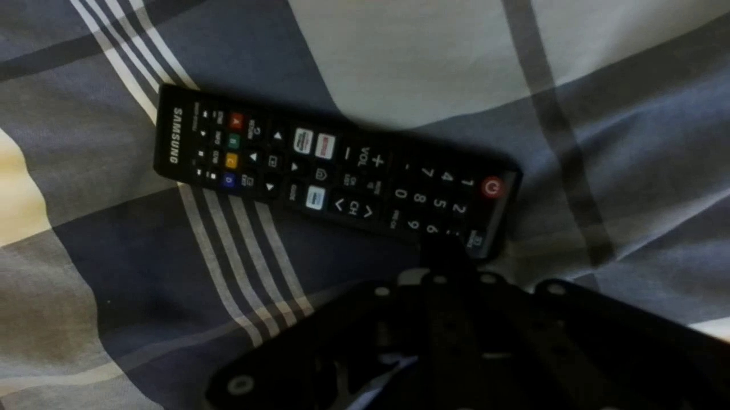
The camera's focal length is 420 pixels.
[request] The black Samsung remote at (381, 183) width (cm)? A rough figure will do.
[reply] About 4 centimeters
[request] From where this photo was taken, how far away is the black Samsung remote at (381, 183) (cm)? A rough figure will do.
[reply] About 18 centimeters
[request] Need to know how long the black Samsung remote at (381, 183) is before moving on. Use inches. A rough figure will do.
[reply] About 6 inches
